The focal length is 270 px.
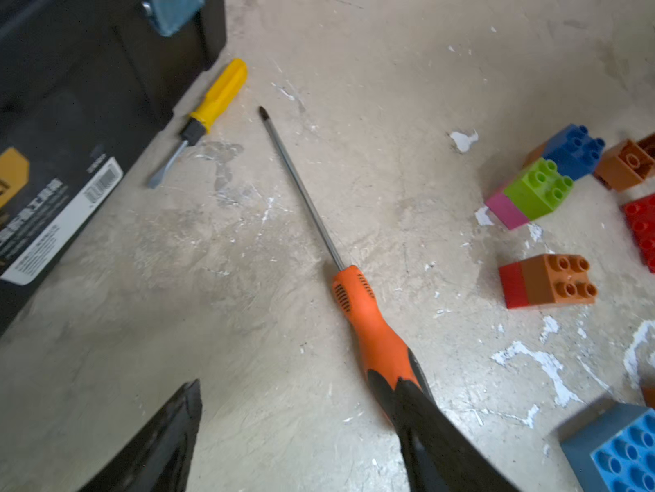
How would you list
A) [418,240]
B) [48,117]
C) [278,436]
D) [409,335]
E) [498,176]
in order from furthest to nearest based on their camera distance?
[498,176] → [418,240] → [409,335] → [278,436] → [48,117]

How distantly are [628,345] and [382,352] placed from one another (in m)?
0.222

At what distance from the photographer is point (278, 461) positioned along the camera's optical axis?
0.543 ft

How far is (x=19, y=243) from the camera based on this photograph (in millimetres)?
128

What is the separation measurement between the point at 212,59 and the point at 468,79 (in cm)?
25.6

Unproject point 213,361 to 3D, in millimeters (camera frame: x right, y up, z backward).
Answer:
(-74, -69, -172)

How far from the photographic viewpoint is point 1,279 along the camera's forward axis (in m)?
0.128

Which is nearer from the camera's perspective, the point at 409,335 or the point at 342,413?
the point at 342,413

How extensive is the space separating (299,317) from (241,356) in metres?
0.045

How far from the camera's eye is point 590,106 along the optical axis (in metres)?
0.327

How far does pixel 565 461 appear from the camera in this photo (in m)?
0.207

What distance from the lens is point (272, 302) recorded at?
190mm

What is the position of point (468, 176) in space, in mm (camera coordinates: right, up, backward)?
(125, 59, -262)

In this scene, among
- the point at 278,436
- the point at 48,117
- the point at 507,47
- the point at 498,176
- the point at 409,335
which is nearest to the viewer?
the point at 48,117

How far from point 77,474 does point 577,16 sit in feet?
2.109

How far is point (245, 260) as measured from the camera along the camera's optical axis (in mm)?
194

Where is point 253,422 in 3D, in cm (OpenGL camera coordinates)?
(-4.6, -10.2, -16.8)

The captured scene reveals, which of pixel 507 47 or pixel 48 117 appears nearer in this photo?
pixel 48 117

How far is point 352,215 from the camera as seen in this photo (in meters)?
0.224

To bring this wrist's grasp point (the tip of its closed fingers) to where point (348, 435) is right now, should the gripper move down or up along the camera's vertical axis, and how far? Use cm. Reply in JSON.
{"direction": "down", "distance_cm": 6.4}

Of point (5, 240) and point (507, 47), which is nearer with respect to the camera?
point (5, 240)

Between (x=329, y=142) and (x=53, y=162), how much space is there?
0.609 ft

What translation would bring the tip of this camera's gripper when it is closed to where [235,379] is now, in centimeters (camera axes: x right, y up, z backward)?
(-5.0, -3.1, -7.6)

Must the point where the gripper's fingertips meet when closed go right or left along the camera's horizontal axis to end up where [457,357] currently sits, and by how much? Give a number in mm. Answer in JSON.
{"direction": "right", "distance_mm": 102}

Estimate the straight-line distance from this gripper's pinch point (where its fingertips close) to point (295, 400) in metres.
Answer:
0.093

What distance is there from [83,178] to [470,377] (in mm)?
283

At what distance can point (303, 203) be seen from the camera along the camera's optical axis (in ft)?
0.714
